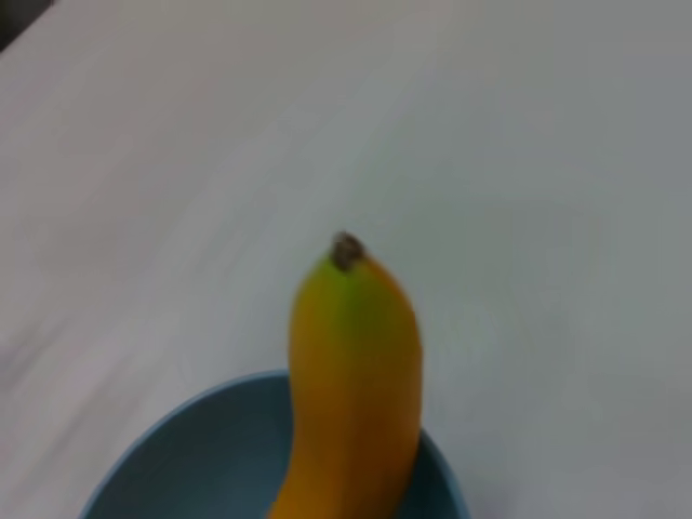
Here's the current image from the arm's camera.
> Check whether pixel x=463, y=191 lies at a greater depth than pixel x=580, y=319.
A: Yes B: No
A
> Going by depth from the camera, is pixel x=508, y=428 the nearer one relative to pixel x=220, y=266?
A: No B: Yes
B
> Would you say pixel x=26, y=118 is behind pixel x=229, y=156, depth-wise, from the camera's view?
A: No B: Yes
B
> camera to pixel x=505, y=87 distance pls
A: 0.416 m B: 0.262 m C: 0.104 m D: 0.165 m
A
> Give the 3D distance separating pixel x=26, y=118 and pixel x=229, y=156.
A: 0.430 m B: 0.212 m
B
